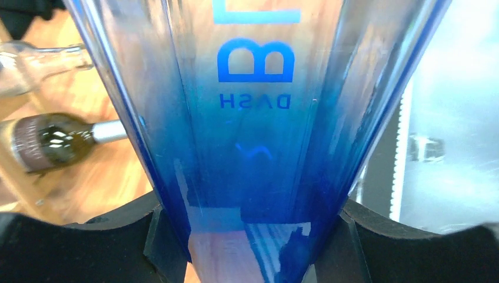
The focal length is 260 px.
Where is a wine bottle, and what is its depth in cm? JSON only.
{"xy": [50, 140], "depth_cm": 30.3}
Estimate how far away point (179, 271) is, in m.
0.107
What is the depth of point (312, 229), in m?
0.089
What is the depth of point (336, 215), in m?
0.086
